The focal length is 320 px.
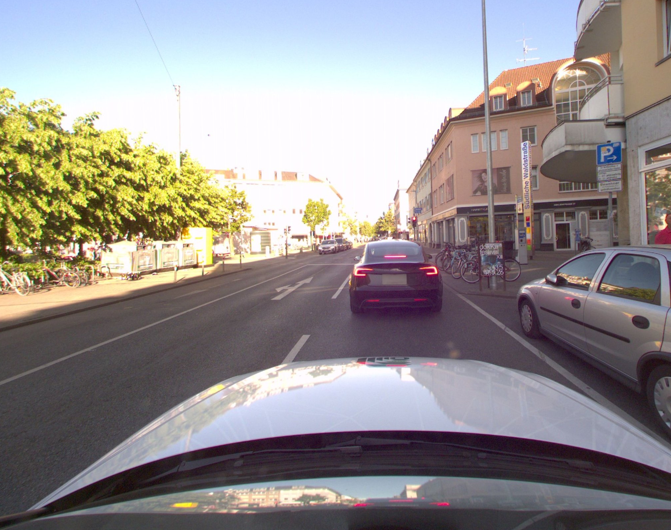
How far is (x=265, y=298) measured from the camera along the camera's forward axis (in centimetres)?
886

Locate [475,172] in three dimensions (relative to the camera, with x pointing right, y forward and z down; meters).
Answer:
(11.72, 24.79, -7.54)

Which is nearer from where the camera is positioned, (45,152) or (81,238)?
(45,152)

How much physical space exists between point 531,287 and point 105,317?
28.8 feet

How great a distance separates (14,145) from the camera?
12.2 meters

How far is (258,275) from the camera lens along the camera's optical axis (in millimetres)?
15397

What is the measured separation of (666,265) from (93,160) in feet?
57.9

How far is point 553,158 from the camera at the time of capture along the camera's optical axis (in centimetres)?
860

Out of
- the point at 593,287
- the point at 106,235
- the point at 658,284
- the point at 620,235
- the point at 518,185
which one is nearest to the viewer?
the point at 658,284

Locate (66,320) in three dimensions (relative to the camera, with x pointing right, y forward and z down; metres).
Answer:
(-5.88, 8.21, 1.15)

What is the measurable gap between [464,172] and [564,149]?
740 inches

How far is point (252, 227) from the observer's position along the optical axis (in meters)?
45.4

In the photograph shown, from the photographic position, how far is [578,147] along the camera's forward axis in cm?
760

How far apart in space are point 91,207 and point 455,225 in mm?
23502

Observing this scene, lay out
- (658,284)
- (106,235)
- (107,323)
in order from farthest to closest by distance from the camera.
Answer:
(106,235)
(107,323)
(658,284)

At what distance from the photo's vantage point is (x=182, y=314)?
24.8ft

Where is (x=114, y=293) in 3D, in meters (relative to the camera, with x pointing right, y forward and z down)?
(-7.14, 11.86, 0.85)

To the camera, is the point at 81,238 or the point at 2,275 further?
the point at 81,238

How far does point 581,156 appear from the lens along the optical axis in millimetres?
8353

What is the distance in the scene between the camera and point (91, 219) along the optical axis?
584 inches

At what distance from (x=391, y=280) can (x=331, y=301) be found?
2.41m

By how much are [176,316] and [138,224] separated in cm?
1269

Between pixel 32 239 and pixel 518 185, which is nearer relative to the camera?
pixel 32 239
